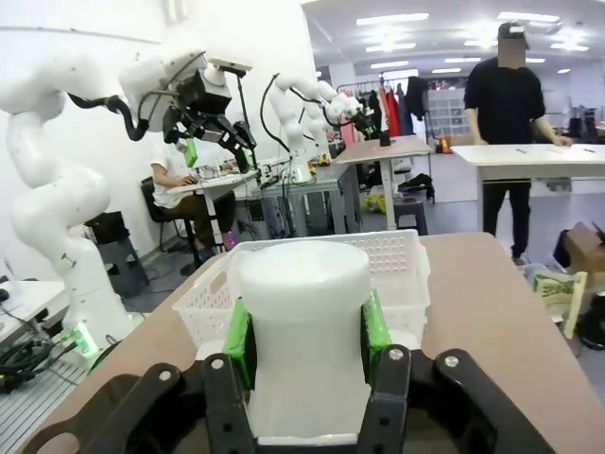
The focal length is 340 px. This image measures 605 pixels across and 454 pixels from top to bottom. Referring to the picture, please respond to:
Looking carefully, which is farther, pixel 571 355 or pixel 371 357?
pixel 571 355

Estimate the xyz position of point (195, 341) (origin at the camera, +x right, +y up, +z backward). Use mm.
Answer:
(-136, -134, -401)

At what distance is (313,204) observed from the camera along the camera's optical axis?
2852 millimetres

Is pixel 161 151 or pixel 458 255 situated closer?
pixel 458 255

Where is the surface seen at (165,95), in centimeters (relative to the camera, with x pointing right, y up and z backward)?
(-22.6, 22.8, -49.8)

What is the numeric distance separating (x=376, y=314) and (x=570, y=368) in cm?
29.0

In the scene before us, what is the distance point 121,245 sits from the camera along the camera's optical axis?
260.0cm

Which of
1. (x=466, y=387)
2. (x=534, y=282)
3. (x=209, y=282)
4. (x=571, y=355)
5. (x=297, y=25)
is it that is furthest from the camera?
(x=297, y=25)

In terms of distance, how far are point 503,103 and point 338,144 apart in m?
2.462

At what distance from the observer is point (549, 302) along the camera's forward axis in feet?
4.282

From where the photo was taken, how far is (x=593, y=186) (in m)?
3.396

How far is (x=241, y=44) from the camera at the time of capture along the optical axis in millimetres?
3494

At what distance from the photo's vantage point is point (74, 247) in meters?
0.601

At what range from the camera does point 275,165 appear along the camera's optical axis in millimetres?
2776

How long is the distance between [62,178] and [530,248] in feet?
9.499

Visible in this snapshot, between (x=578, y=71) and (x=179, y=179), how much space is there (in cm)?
613.3

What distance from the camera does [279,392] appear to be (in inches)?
4.91

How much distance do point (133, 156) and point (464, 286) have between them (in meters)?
3.344

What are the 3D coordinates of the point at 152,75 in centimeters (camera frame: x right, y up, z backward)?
(-25.3, 26.6, -49.2)

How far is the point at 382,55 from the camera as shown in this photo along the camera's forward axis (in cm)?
482.4

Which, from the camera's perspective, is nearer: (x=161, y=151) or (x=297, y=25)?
(x=161, y=151)

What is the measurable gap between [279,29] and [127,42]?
5.601ft

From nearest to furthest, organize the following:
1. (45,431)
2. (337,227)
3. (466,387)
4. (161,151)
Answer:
1. (466,387)
2. (45,431)
3. (337,227)
4. (161,151)
